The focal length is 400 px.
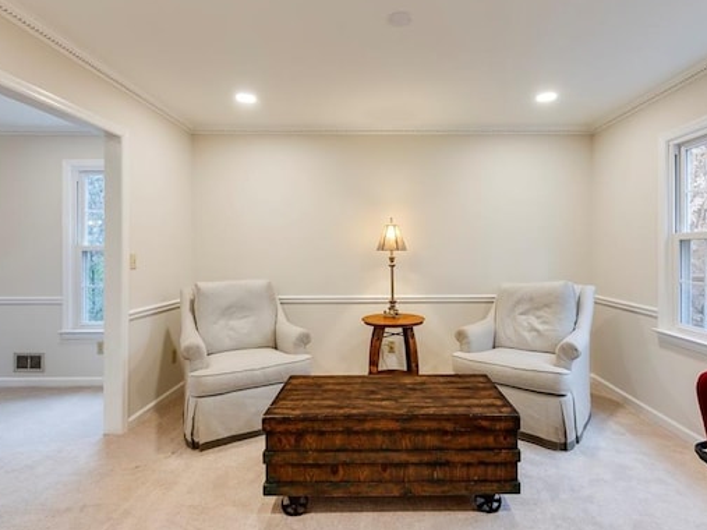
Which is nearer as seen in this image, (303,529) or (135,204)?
(303,529)

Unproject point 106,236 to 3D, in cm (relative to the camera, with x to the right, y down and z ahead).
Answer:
(-159, -19, 269)

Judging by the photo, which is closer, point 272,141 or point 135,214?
point 135,214

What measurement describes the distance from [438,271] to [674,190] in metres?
1.82

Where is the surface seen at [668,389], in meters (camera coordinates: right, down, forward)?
(2.09, 0.82, 2.49)

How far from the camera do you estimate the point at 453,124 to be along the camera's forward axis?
3.38m

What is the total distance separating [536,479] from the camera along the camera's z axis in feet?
6.65

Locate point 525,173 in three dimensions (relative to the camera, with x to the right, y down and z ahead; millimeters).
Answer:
(1558, -828, 3455)

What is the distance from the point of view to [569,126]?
335 centimetres

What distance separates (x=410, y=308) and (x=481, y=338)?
80 cm

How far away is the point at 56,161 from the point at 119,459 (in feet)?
9.00

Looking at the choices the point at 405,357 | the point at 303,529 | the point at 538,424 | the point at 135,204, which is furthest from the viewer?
the point at 405,357

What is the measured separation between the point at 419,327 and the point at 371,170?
1486 millimetres

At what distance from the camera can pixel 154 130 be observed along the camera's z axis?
3.08m

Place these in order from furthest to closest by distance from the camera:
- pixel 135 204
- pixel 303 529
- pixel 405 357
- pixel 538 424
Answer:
pixel 405 357
pixel 135 204
pixel 538 424
pixel 303 529

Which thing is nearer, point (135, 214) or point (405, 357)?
point (135, 214)

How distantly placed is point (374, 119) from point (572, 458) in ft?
9.20

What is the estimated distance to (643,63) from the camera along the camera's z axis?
2207 mm

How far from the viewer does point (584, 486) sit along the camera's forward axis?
194 centimetres

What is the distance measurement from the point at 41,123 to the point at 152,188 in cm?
138

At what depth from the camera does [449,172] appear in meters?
3.51

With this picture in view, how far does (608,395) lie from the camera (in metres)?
3.14

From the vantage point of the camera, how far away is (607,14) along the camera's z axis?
1757mm
